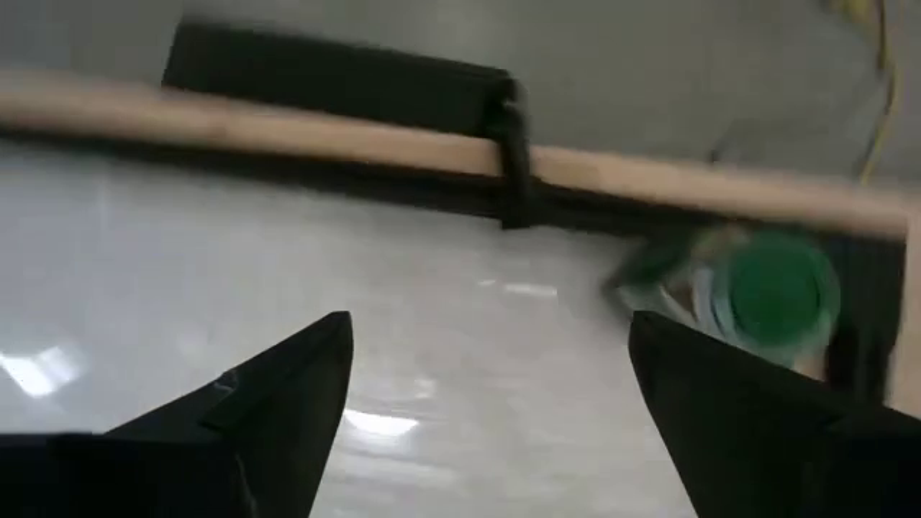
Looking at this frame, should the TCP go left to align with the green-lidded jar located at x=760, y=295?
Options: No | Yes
No
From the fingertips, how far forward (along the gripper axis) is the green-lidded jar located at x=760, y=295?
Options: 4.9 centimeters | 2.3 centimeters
4.9 centimeters
